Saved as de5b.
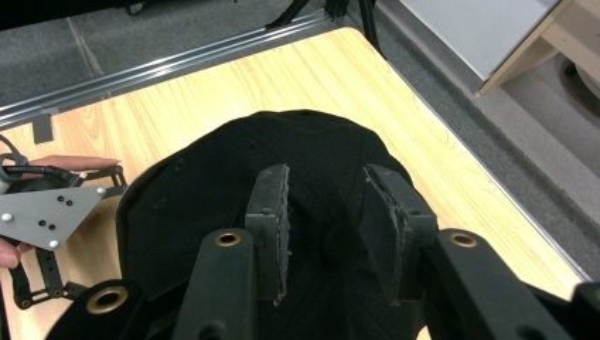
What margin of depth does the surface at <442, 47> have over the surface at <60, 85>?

0.304 meters

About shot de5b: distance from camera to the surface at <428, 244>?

0.074 meters

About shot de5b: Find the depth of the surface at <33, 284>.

0.306 meters

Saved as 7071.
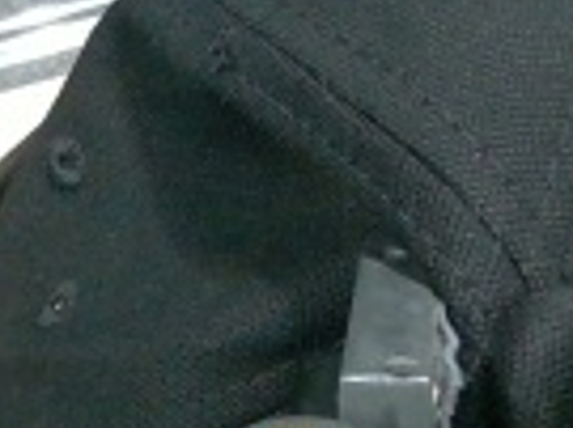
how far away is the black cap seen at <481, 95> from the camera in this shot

0.107 meters

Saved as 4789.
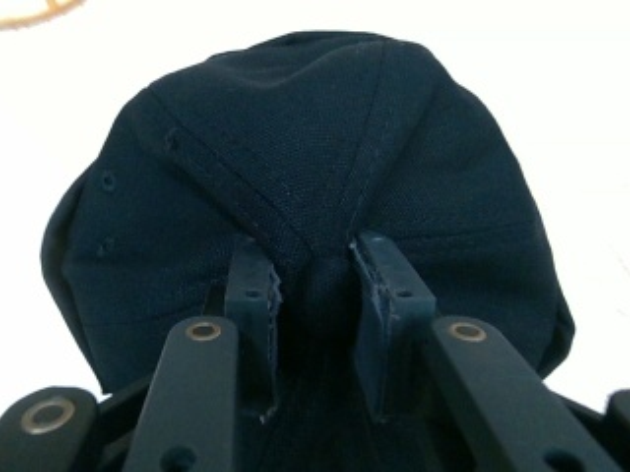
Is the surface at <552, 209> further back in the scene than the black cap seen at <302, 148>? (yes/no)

yes

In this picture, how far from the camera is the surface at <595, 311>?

0.207 meters

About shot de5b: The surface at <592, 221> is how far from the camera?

1.161 meters

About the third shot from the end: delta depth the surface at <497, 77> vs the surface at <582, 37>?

0.273 meters

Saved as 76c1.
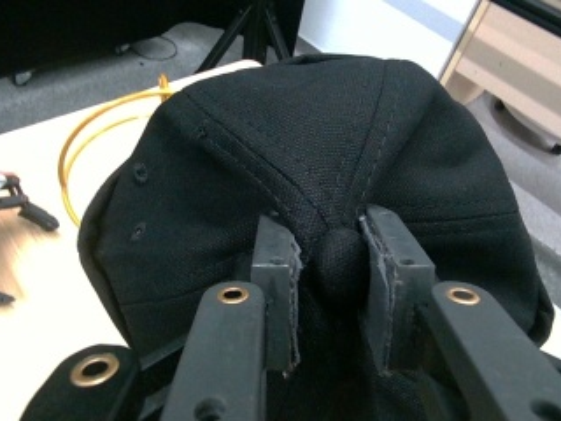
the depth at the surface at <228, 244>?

0.111 meters

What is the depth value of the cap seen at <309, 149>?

0.107 meters

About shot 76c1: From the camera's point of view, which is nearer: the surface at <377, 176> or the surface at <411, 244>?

the surface at <411, 244>

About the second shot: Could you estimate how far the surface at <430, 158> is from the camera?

0.102 meters

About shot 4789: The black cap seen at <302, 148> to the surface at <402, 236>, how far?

0.036 meters

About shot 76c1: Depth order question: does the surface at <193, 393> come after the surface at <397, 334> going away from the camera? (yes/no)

no

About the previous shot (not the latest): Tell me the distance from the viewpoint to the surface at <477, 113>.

0.143 meters

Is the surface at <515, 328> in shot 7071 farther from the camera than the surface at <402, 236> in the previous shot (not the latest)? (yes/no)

no

